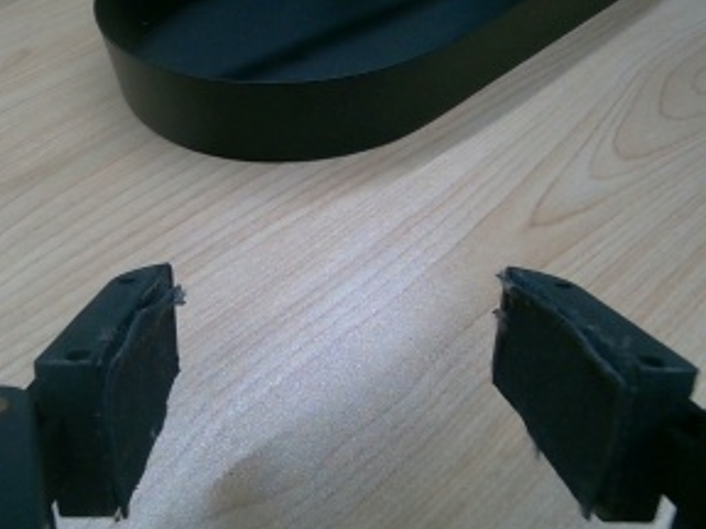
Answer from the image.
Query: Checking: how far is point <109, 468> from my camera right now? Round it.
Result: 7cm
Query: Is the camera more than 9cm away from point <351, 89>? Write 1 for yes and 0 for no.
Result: 1
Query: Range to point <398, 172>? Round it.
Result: 18cm
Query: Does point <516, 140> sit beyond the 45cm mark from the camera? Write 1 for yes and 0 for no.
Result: 0
